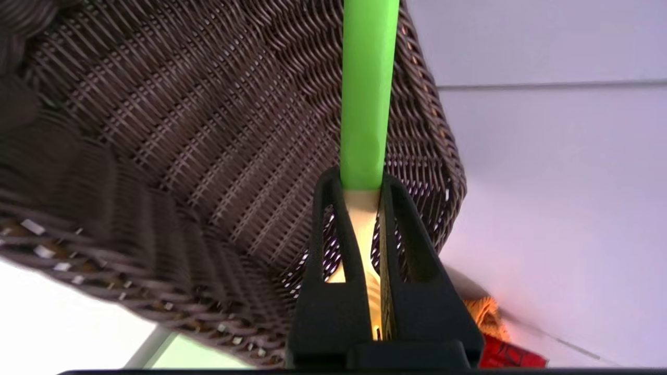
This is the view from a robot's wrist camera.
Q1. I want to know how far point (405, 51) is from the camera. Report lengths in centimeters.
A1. 20.4 centimeters.

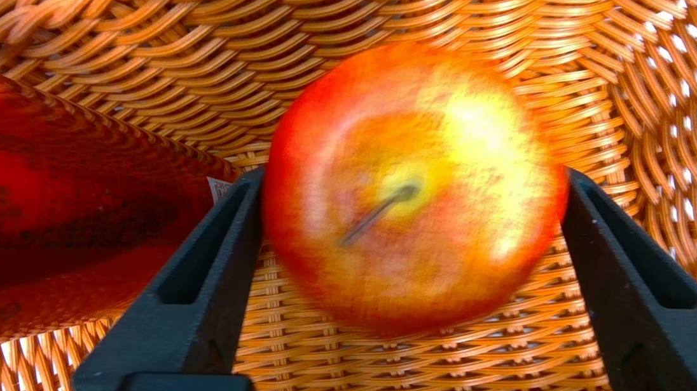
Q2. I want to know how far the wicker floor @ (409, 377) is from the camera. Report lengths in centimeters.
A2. 16.6 centimeters.

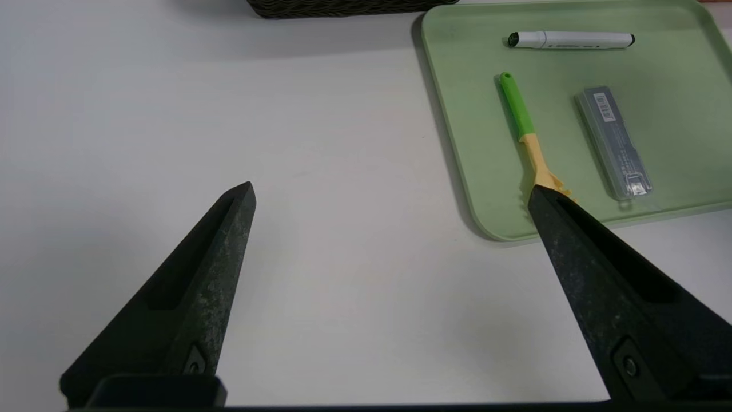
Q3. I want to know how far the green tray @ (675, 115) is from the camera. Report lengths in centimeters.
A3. 40.8 centimeters.

